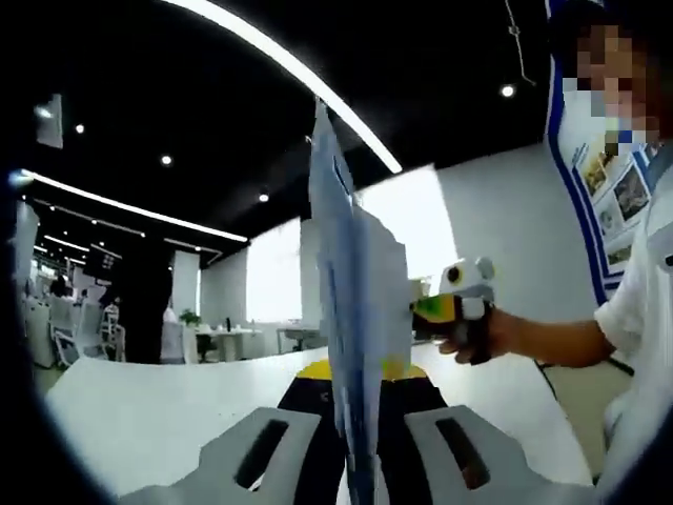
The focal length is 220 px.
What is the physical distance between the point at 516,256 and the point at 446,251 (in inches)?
33.08

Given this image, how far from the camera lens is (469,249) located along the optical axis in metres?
2.26

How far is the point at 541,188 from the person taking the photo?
72.06 inches

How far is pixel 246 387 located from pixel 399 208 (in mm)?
2689

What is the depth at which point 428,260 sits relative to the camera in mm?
2513

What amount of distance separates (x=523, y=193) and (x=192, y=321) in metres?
4.83

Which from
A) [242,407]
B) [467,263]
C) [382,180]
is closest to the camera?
[467,263]

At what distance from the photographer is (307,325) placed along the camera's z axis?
3.27 meters

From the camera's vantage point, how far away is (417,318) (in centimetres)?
19.6

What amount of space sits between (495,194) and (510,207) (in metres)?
0.24

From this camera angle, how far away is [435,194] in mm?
2602

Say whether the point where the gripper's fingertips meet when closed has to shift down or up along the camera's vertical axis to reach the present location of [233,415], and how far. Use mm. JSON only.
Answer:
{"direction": "down", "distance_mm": 298}

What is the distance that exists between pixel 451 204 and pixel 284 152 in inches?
86.57

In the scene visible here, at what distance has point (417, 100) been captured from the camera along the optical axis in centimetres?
192.2

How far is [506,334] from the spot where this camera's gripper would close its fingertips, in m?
0.24

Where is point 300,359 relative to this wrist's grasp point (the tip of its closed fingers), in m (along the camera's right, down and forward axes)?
(-0.285, 0.487, 0.882)

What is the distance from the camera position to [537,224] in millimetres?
1827

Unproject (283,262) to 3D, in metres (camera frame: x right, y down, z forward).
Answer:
(-1.345, 0.170, 3.899)

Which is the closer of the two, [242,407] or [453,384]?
[242,407]

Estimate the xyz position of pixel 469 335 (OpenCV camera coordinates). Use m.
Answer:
(0.144, 0.105, 0.244)

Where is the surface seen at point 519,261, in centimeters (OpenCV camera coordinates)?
(174.6, 8.8, 190.5)

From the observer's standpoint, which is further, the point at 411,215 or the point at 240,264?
the point at 240,264

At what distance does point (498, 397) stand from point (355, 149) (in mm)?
2891

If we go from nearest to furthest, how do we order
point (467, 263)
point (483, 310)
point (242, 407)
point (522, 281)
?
point (483, 310) < point (467, 263) < point (242, 407) < point (522, 281)

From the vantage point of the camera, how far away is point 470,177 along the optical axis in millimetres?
2375

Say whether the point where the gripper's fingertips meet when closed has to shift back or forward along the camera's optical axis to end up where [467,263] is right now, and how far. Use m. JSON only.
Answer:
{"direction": "forward", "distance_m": 0.163}
